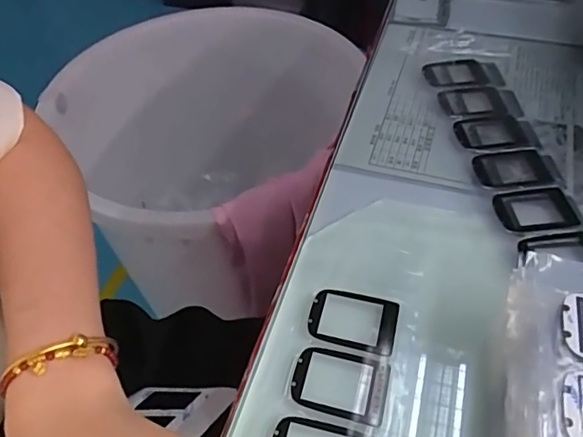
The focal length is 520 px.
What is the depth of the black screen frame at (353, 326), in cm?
31.1
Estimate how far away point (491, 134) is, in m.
0.408
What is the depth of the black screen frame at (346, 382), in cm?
28.8
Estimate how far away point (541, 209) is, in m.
0.358
